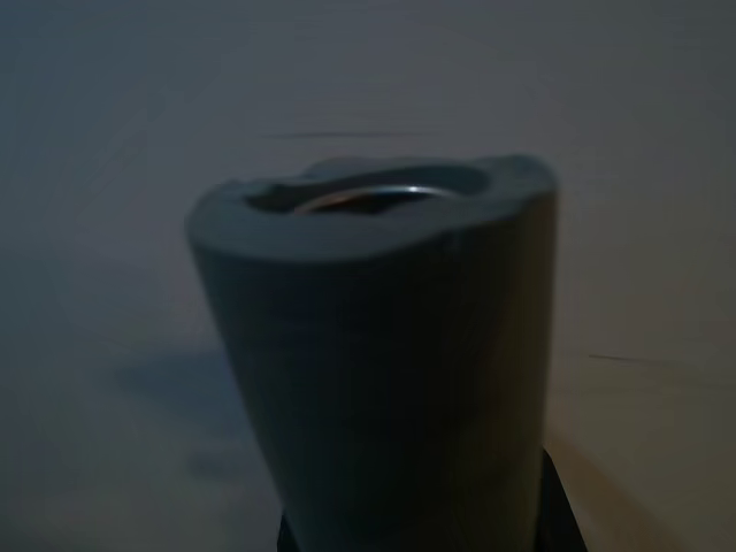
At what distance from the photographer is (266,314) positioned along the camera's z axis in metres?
0.10

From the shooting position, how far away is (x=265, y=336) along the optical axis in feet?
0.31

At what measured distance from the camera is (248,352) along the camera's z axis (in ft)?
0.31
